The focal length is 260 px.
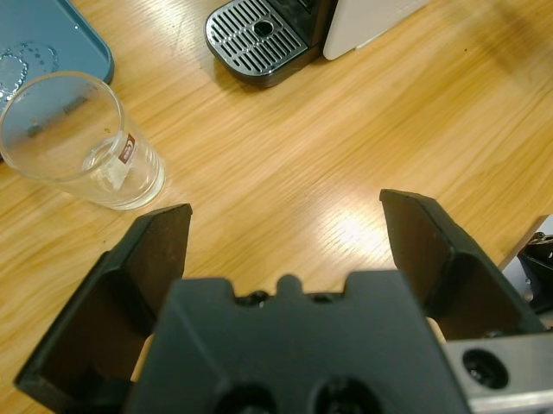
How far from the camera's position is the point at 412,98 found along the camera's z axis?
278 millimetres

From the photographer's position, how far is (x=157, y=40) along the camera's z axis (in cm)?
25.4

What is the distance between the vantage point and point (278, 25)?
24.5 centimetres

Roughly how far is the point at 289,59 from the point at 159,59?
128mm

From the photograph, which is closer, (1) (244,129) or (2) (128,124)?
(2) (128,124)

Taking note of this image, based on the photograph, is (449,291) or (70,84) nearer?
(449,291)

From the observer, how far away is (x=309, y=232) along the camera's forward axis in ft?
0.783

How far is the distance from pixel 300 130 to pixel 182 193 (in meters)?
0.128

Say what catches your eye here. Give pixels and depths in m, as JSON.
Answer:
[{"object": "teal tray", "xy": [52, 44], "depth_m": 0.238}]

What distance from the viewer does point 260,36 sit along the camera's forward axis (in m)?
0.240

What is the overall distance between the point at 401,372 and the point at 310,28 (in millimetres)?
271

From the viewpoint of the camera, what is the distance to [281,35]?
24.4cm

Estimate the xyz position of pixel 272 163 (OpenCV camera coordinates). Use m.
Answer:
(-0.009, -0.058, 0.246)

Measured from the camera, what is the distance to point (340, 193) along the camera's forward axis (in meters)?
0.249

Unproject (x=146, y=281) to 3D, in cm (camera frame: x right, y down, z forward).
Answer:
(-4.4, 1.9, 8.3)

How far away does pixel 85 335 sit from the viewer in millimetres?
63

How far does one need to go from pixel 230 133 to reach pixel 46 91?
0.437 ft

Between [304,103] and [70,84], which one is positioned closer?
[70,84]
